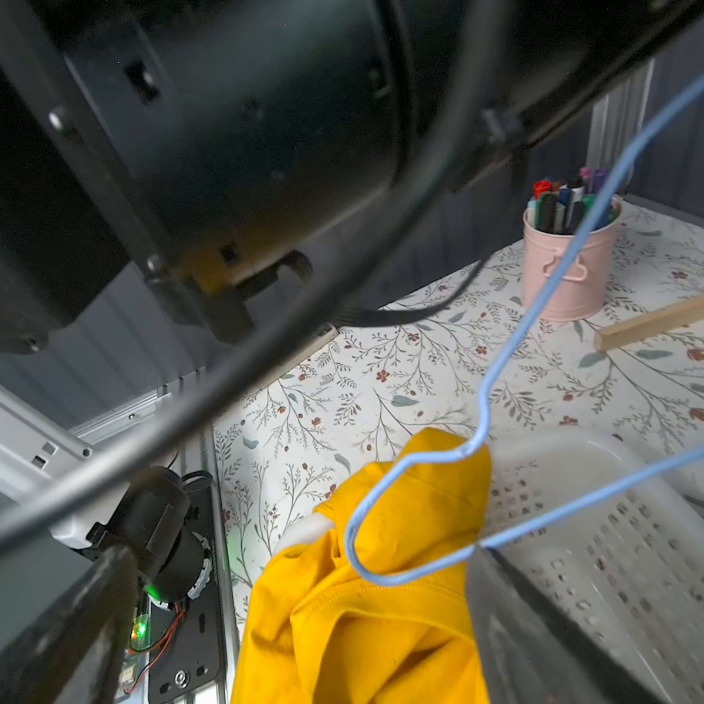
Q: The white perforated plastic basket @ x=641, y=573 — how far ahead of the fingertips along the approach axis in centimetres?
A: 11.0 centimetres
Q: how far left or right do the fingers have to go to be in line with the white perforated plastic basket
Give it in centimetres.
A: 22.1 centimetres to the right
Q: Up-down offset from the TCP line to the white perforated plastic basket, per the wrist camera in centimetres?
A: 15.4 centimetres down
